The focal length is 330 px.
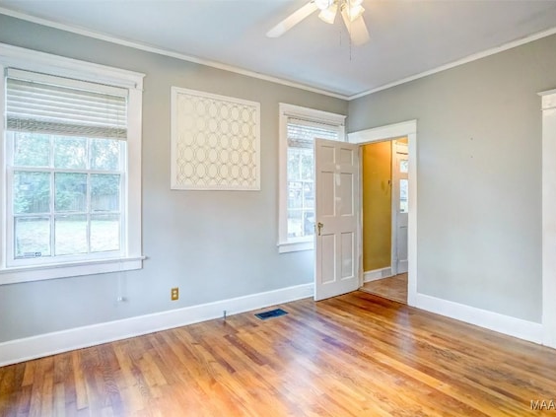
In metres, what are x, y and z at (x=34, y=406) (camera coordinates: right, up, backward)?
(-1.50, -1.22, -2.01)

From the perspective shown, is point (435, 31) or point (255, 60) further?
point (255, 60)

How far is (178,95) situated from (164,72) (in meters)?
0.24

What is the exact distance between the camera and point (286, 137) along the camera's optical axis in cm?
400

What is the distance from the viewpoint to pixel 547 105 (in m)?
2.77

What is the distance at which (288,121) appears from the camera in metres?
4.07

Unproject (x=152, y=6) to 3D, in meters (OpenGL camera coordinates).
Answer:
(-0.93, 1.50, -2.42)

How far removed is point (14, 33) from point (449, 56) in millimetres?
3838

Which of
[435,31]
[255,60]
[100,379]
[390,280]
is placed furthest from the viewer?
[390,280]

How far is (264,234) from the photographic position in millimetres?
3852

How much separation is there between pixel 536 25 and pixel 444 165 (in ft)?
4.58

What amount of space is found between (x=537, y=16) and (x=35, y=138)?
4.10m

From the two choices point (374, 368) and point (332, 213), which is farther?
point (332, 213)

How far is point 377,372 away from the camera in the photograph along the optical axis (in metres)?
2.39

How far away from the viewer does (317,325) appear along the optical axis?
328 cm

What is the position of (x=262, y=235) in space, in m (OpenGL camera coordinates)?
(-0.18, -0.31, -3.84)

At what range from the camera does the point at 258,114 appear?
148 inches

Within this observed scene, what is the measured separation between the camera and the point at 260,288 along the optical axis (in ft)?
12.6

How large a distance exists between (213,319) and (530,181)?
130 inches

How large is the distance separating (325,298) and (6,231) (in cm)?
328

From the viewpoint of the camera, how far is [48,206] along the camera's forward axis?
2691 millimetres

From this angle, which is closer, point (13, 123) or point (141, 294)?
point (13, 123)

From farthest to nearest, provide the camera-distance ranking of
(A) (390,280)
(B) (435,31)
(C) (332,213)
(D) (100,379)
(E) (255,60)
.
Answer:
(A) (390,280) > (C) (332,213) > (E) (255,60) > (B) (435,31) > (D) (100,379)
